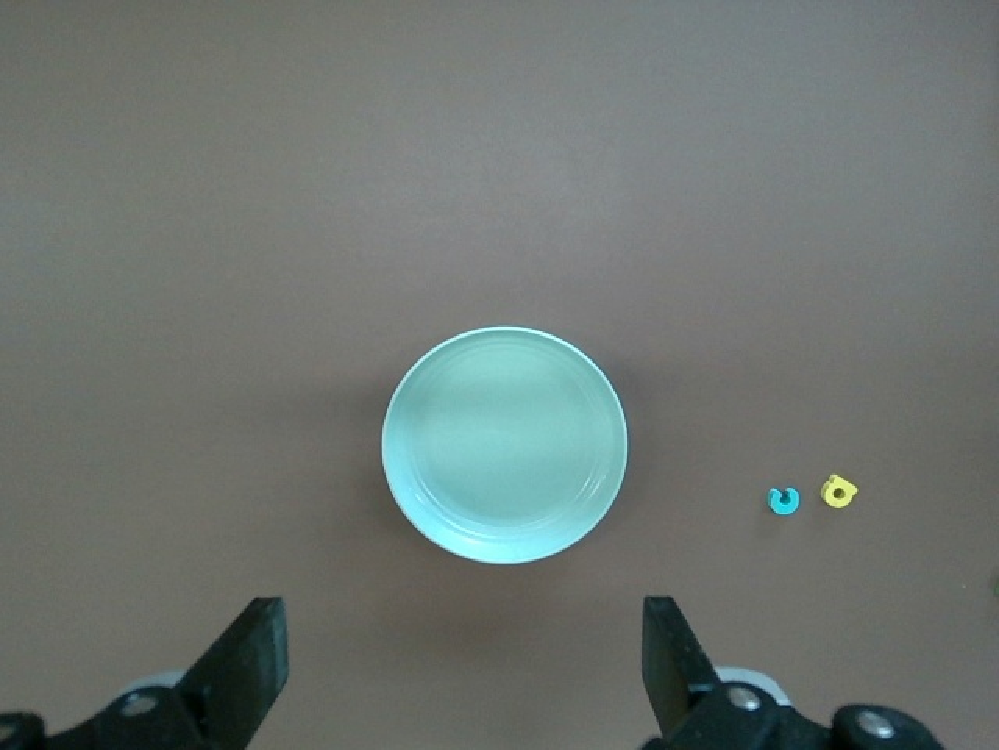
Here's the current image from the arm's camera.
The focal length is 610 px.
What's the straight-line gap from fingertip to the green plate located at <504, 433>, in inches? 13.6 in
